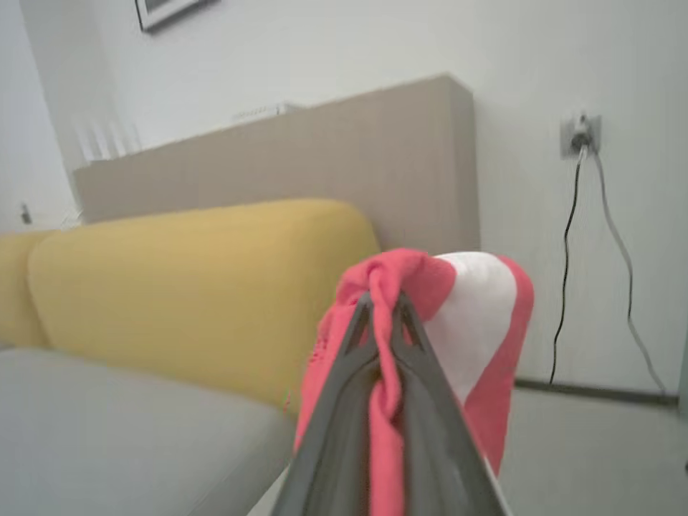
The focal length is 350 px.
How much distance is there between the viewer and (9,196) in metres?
1.78

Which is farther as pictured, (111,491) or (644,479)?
(111,491)

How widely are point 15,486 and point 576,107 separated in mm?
1311

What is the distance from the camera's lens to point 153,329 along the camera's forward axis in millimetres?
847

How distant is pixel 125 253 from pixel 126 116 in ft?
3.39

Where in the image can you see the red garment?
[483,315]

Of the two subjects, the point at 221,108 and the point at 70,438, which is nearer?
the point at 70,438

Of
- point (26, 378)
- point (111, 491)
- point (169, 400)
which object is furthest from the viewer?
point (26, 378)

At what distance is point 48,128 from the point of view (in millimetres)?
1444

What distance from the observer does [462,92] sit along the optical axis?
2.723ft

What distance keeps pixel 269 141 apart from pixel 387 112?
34.1cm

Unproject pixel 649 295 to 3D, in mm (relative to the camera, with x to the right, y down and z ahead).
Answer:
(826, 100, 847)

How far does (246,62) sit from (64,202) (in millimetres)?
966

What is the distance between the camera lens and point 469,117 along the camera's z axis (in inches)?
34.68

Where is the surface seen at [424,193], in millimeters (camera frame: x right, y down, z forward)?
(178, -142, 763)

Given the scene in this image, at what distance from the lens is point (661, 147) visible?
761 millimetres

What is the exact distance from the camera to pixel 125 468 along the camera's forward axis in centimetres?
51.9

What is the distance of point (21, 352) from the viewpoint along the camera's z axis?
117.4cm
